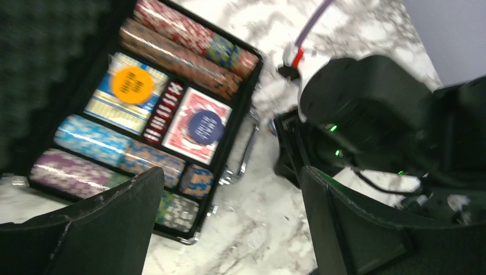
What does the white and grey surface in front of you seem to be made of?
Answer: marble or marble-look material
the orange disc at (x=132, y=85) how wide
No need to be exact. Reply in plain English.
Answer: Probably around 5 centimetres.
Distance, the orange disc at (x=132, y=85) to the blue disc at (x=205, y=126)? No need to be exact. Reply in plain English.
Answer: About 10 centimetres.
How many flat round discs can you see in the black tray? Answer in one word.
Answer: two
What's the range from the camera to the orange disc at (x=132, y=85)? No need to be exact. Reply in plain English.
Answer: Estimated at 31 centimetres.
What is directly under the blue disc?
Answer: a pink and white square
